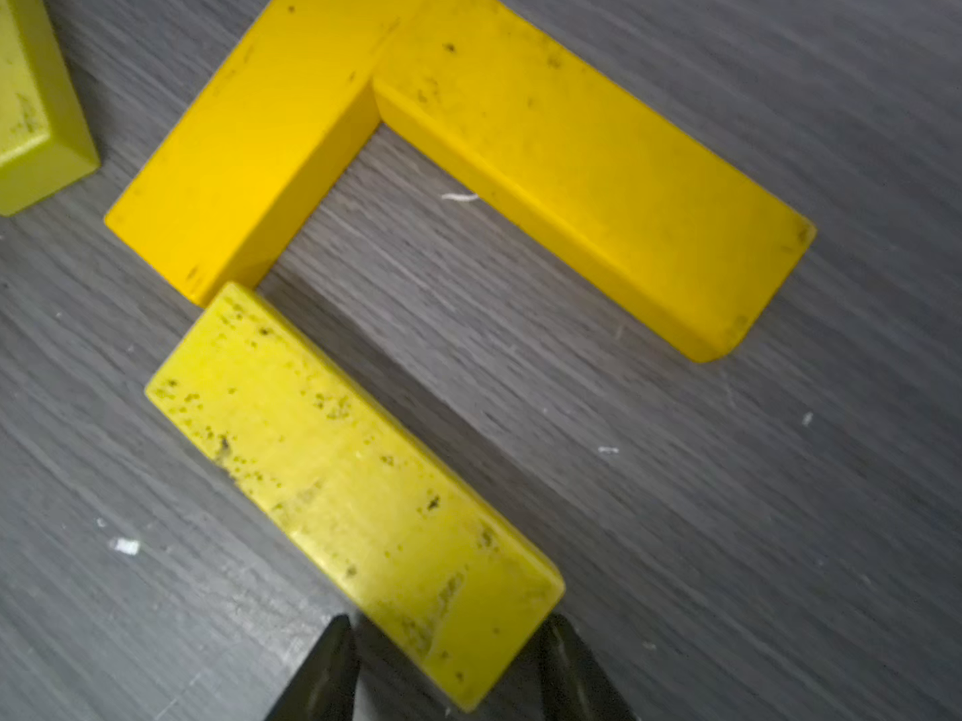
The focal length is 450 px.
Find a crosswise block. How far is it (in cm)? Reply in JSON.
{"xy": [401, 49], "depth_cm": 9.6}
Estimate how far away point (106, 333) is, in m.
0.112
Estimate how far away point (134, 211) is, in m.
0.098
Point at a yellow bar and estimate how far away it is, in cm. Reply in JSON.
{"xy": [280, 121], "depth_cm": 9.7}
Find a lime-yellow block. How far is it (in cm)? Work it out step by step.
Pixel: (432, 564)
Edge pixels: (191, 329), (519, 648)
Apparent size = √((519 - 191)² + (648 - 329)²) = 458 px
True size ≈ 8.7 cm
Depth = focal length · true size / apparent size = 450 · 8.7 / 458 = 8.5 cm
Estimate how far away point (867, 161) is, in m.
0.101
